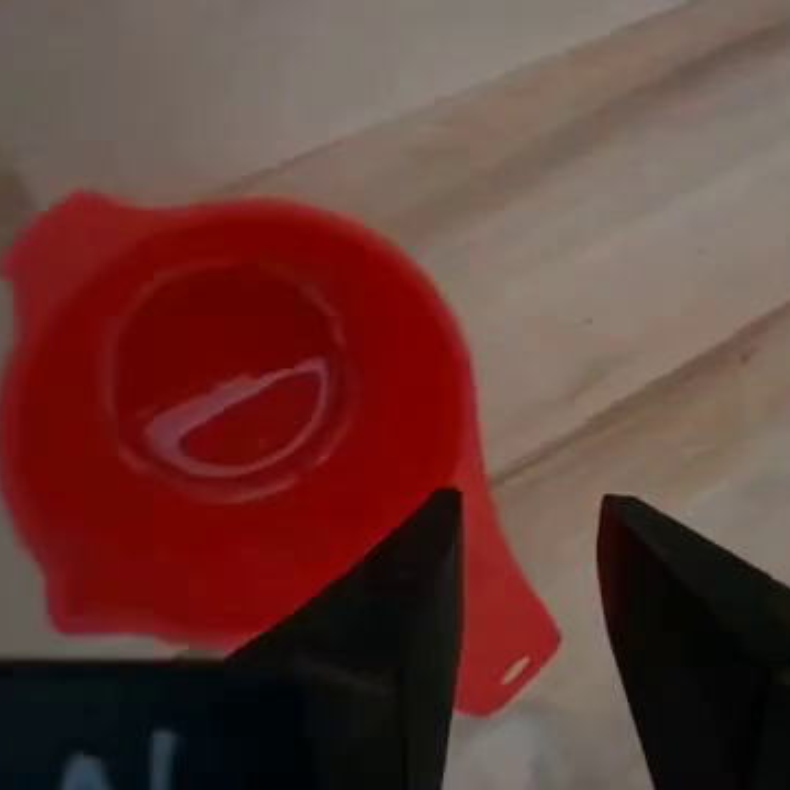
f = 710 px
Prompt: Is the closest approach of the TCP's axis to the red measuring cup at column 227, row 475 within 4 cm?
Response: No.

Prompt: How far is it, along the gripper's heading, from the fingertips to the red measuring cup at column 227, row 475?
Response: 3.9 cm.

